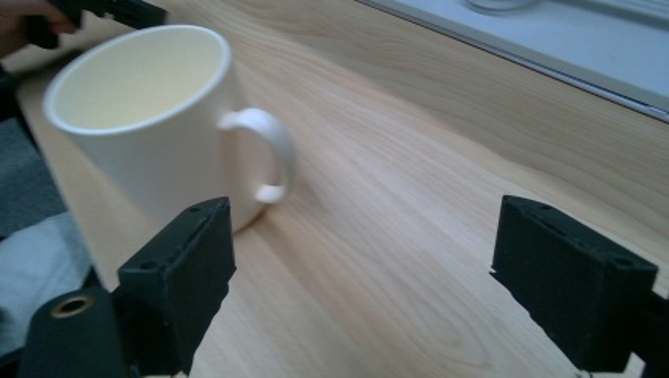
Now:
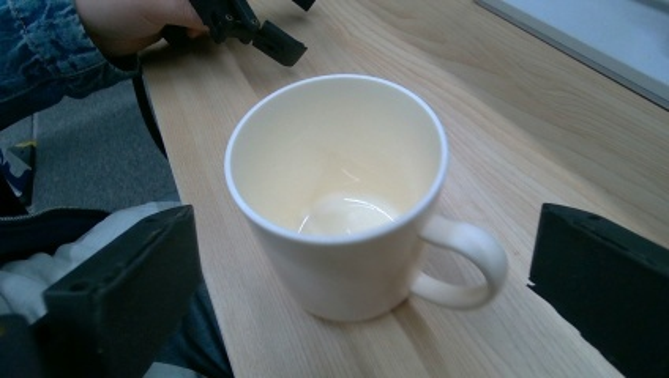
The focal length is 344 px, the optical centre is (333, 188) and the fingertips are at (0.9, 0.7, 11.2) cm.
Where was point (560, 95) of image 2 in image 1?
[389, 44]
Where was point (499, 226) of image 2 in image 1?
[342, 148]
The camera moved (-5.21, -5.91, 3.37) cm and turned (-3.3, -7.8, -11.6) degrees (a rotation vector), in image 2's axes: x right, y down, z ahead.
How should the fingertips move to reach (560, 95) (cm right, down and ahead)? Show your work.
Same point in image 1: (389, 44)
Lens distortion: small
Corrected for the turn = (389, 44) rotated by (3.3, 7.8, 11.6) degrees = (473, 34)
Shift in x = 473 − 560 = -87 px
Pixels from centre = 473 − 333 = 140 px
Depth = (focal length × move right − pixels from centre × move ahead) ÷ shift = (344 × (-5.21) − 140 × 3.37) ÷ (-87) = (-1792.24 − 471.8) ÷ (-87) = -2264.04 ÷ (-87) = 26.0 cm
Right of the camera ≈ 17.3 cm
Down from the camera ≈ -7.1 cm
From the fingertips = (right, down, depth) − fingertips = (17.3, -7.1, 26.0) − (0.9, 0.7, 11.2) = (16.4, -7.8, 14.8) cm
Between the fingers? no
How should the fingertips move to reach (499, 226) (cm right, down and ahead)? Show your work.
Same point in image 1: (342, 148)
Lens distortion: small
Corrected for the turn = (342, 148) rotated by (3.3, 7.8, 11.6) degrees = (399, 135)
Shift in x = 399 − 499 = -100 px
Pixels from centre = 399 − 333 = 66 px
Depth = (focal length × move right − pixels from centre × move ahead) ÷ shift = (344 × (-5.21) − 66 × 3.37) ÷ (-100) = (-1792.24 − 222.42) ÷ (-100) = -2014.66 ÷ (-100) = 20.1 cm
Right of the camera = (x − centre x) × depth ÷ focal length = (499 − 333) × 20.1 ÷ 344 = 9.7 cm
Down from the camera = (y − centre y) × depth ÷ focal length = (226 − 188) × 20.1 ÷ 344 = 2.2 cm
From the fingertips = (right, down, depth) − fingertips = (9.7, 2.2, 20.1) − (0.9, 0.7, 11.2) = (8.8, 1.5, 8.9) cm
Between the fingers? no
